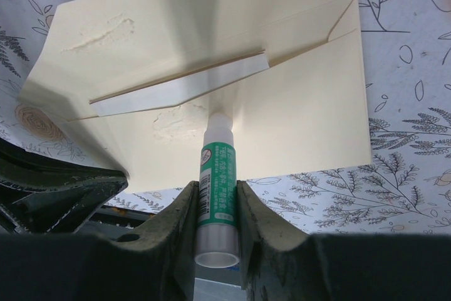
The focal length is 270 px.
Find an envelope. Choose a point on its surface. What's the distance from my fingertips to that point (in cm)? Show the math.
Where the fingertips would meet: pixel (217, 187), depth ≈ 14.9 cm
Envelope: pixel (121, 44), depth ≈ 15.6 cm
Ahead = object depth - fingertip depth = 15.6 - 14.9 = 0.7 cm
Right of the fingertips ≈ -5.6 cm
Down from the fingertips ≈ -8.1 cm
Distance = √(ahead² + right² + down²) = √(0.7² + (-5.6)² + (-8.1)²) = 9.9 cm
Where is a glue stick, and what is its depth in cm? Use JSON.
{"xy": [217, 234], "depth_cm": 11.2}
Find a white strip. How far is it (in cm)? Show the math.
Location: (169, 93)
Edges: (177, 78), (184, 101)
Size in pixels = √((184 - 177)² + (101 - 78)²) = 24 px
Physical size ≈ 1.5 cm
Distance = focal length × physical size / size in pixels = 270 × 1.5 / 24 = 16.9 cm
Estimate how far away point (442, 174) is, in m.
0.182
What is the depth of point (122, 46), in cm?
15.6
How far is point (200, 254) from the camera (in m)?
0.110
